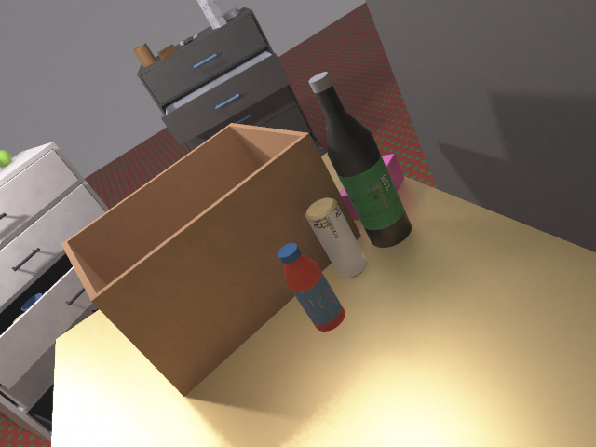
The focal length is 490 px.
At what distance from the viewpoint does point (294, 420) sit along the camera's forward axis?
0.629m

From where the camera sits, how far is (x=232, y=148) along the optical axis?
1.026 metres

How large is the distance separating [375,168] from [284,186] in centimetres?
14.6

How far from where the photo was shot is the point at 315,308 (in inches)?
27.72

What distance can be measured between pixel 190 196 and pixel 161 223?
7.9 cm

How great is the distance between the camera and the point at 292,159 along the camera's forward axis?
771 mm

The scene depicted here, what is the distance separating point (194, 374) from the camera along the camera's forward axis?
2.504 ft

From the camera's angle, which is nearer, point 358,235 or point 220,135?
point 358,235

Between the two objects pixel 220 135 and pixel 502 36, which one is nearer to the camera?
pixel 502 36

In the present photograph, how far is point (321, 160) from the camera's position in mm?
800

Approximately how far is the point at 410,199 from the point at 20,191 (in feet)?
4.973

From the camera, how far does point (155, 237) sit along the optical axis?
3.225 feet

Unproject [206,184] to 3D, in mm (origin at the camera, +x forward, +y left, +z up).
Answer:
(1014, 189, 80)

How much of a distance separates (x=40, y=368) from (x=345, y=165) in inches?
63.64

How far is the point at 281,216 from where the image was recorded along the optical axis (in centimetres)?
78.3

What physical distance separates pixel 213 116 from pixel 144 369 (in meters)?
1.627

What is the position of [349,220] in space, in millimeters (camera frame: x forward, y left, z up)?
(859, -92, 6)

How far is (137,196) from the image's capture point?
0.946 metres

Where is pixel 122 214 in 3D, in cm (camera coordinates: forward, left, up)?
(93.9, 33.3, 1.7)

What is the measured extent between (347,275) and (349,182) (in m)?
0.151
